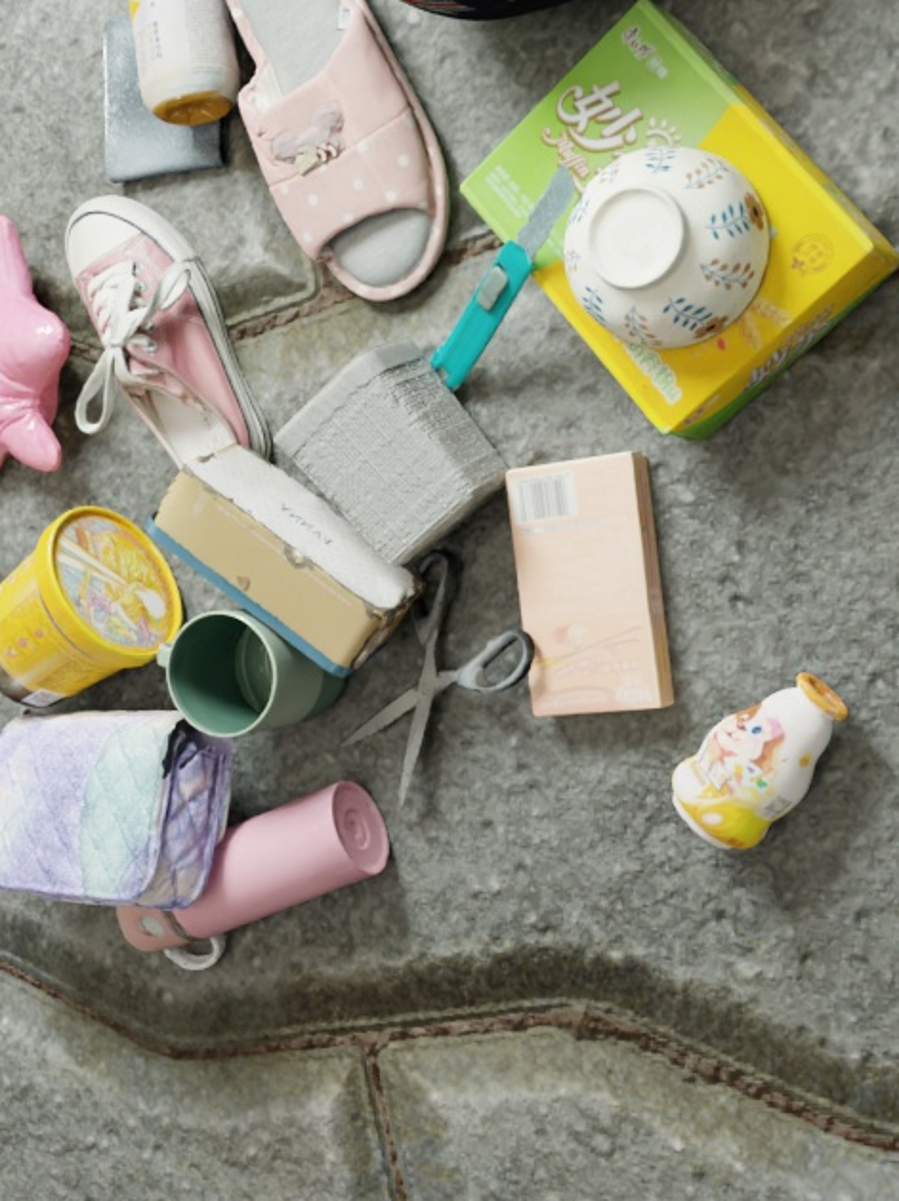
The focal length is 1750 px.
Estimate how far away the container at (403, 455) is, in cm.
110.7
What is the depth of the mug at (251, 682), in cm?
116.6
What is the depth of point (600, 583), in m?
1.069
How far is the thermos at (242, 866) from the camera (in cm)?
119.6
